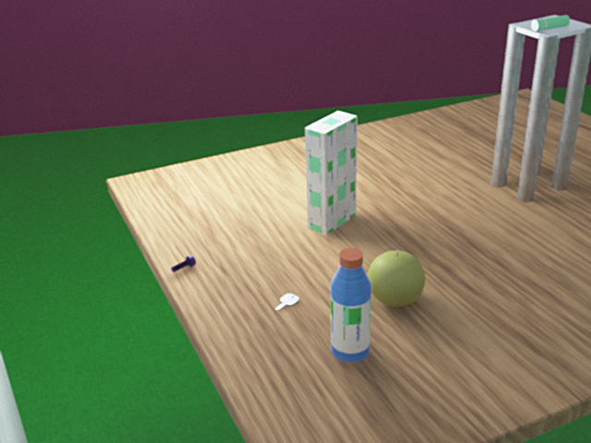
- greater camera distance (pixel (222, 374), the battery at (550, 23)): battery at (550, 23)
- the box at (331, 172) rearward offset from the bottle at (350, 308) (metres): 0.28
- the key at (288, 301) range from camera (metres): 1.10
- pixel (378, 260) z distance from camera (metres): 1.07
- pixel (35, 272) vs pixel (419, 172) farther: pixel (35, 272)
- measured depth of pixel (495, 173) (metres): 1.40
